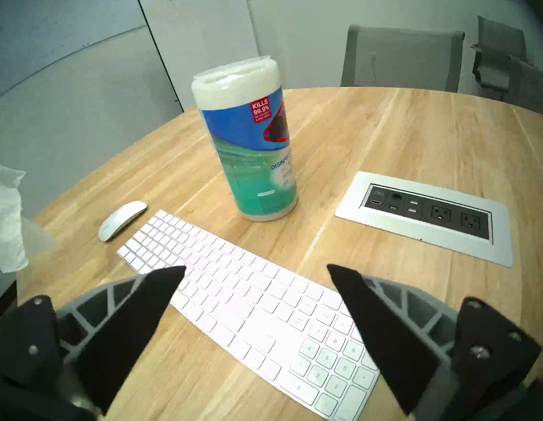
[INFO] closest to lens, point (280, 15) or the blue-green label @ (248, 156): blue-green label @ (248, 156)
[INFO] the slim white keyboard @ (251, 294) distance to camera (cm): 27.3
[INFO] additional distance point (174, 99) beyond the power outlet panel @ (424, 216) (cm): 168.9
[INFO] sensor-to-point (156, 340) distance (cm): 25.4
[INFO] shallower of point (55, 156) and the small white mouse @ (121, 220): small white mouse @ (121, 220)
